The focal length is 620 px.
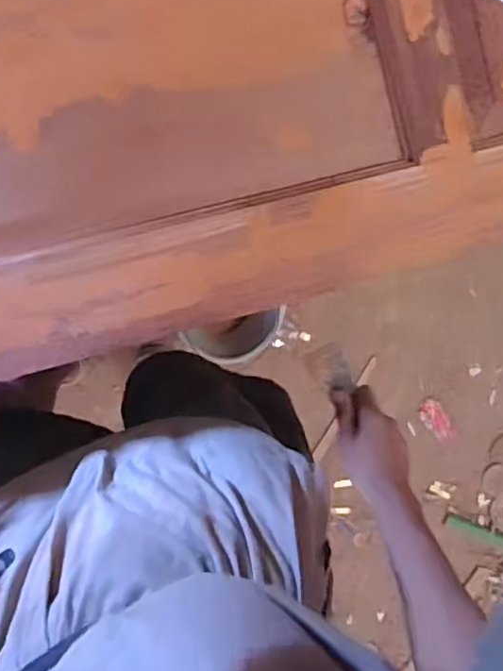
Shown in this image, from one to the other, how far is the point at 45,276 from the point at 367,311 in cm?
105.5

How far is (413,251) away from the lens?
0.625 meters

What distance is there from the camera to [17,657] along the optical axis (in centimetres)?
45.7

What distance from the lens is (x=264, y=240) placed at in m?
0.591

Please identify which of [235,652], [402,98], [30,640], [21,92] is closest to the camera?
[235,652]

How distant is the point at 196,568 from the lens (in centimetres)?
46.7

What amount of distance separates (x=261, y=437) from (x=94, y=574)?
244 mm

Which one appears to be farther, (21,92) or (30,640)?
(21,92)

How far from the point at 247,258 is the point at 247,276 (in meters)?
0.018

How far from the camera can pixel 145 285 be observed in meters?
0.587

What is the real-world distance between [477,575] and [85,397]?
113.5 centimetres

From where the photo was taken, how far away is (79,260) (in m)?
0.579

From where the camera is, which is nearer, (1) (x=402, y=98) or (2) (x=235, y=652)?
(2) (x=235, y=652)

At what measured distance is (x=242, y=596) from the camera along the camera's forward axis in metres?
0.413

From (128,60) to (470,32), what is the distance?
345 mm

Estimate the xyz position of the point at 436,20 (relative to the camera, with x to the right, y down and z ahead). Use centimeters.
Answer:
(18.4, -31.4, 58.3)

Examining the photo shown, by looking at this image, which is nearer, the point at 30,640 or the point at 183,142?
the point at 30,640

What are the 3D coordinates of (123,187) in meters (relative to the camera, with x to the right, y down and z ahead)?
(-0.123, -0.142, 0.575)

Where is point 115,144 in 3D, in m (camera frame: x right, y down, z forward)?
(-0.129, -0.181, 0.566)

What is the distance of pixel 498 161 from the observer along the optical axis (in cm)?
61.2

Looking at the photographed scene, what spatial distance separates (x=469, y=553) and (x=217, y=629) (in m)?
1.553

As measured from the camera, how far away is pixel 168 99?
56.6 centimetres

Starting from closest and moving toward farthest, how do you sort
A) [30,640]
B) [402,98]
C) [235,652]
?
[235,652], [30,640], [402,98]
